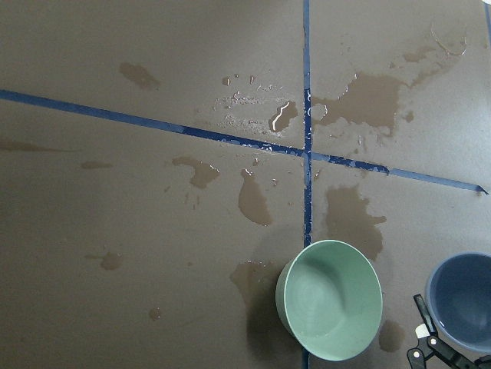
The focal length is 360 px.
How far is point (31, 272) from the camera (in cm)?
31.9
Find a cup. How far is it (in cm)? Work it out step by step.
Pixel: (327, 287)
Edge pixels: (295, 337), (369, 263)
Size in pixels = √((369 − 295)² + (337 − 263)²) = 105 px
Physical size ≈ 11.4 cm
Distance = focal length × physical size / size in pixels = 360 × 11.4 / 105 = 39.1 cm
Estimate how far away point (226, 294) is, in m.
0.38
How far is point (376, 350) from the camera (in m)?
0.42
